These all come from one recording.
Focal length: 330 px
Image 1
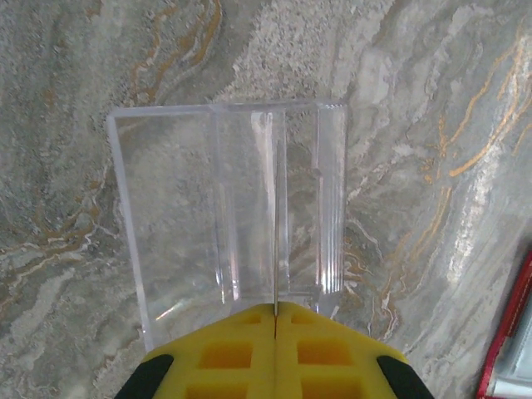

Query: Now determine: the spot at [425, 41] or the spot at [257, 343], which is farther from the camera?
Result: The spot at [425, 41]
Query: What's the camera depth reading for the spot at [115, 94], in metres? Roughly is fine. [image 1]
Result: 0.16 metres
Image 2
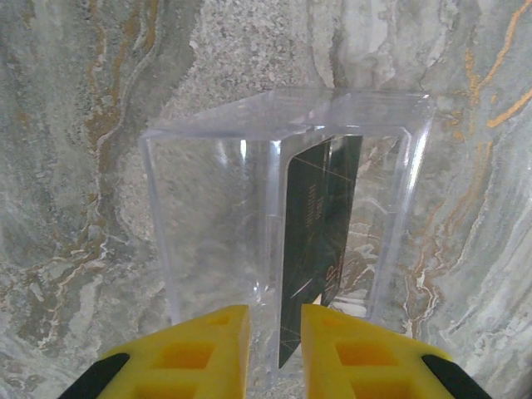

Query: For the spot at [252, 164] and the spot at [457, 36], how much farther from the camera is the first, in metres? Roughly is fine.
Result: 0.04 metres
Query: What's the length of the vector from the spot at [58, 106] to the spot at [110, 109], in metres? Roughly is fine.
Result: 0.03 metres
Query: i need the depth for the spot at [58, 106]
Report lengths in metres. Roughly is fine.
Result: 0.15 metres
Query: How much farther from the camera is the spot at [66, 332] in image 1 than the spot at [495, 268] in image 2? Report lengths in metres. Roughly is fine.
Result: 0.05 metres
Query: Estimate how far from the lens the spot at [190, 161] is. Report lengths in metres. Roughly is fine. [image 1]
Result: 0.17 metres
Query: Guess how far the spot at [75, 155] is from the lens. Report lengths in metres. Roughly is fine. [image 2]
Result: 0.16 metres
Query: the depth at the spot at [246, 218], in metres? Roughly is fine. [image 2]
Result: 0.16 metres
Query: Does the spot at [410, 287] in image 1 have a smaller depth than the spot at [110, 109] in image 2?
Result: No
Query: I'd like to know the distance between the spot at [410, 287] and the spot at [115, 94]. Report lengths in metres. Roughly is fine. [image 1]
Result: 0.19 metres
